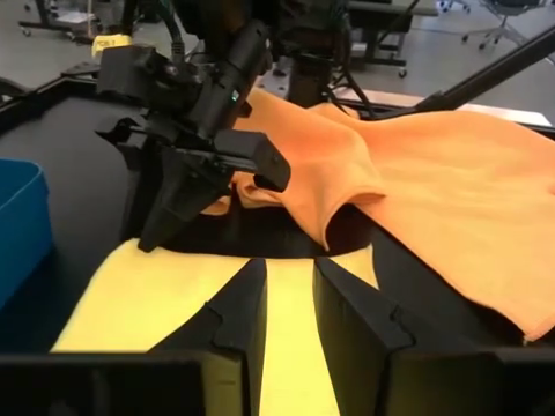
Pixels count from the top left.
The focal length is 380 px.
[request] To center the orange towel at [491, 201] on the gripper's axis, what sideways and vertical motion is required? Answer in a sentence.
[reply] To center the orange towel at [491, 201] on the tool axis, the gripper moves 22.0cm to the right and 6.0cm down.
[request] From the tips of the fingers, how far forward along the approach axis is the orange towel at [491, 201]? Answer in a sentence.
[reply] Depth-wise, along the approach, the orange towel lies in front of the fingers by 25.2cm.
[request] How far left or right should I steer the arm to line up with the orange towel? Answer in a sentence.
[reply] Centering the tool tip on the orange towel calls for a sideways translation of 22.0cm to the right.
